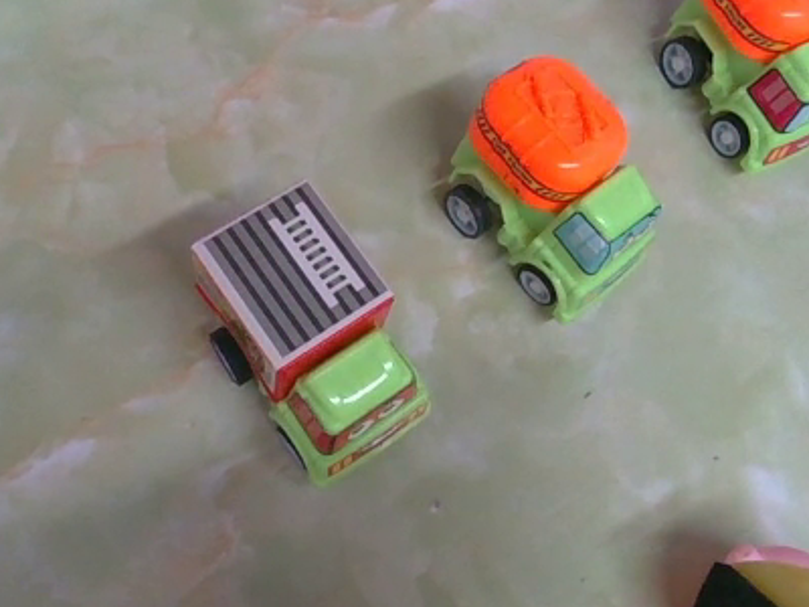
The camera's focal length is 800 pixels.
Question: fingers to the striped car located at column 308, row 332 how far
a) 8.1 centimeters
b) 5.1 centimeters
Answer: b)

